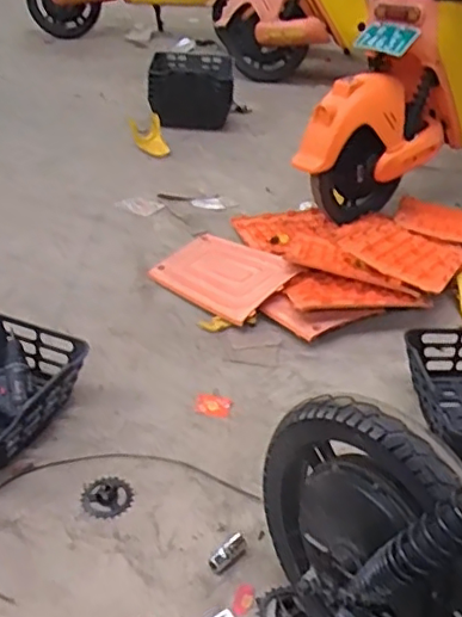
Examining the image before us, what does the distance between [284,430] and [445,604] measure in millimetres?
277

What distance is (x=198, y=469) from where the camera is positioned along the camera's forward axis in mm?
1197

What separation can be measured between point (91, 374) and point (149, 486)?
12.51 inches

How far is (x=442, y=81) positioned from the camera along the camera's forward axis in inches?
71.76

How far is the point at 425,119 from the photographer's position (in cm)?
185.7

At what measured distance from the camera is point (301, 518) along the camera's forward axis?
0.88 metres

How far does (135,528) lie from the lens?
3.509 ft

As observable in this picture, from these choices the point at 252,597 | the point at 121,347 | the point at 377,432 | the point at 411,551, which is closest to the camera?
the point at 411,551

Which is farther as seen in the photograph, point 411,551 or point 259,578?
point 259,578

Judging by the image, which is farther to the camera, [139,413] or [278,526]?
[139,413]

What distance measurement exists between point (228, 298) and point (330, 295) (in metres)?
0.24

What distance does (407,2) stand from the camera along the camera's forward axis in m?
1.75

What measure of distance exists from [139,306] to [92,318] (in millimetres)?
112

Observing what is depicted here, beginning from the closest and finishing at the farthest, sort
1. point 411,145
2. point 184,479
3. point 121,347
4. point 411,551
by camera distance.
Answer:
1. point 411,551
2. point 184,479
3. point 121,347
4. point 411,145

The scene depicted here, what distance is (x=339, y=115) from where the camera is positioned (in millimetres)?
1740

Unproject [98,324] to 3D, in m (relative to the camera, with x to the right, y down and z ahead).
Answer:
(-0.304, 0.036, 1.531)

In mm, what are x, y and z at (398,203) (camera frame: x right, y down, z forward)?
(520, -325, 2091)

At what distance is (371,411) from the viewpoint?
756 mm

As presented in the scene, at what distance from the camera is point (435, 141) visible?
190.1cm

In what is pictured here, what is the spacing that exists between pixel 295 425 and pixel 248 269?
0.81m

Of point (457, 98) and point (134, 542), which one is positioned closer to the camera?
point (134, 542)

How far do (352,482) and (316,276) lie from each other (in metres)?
0.88

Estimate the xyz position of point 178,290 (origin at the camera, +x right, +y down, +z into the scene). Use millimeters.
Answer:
(-125, -42, 1591)
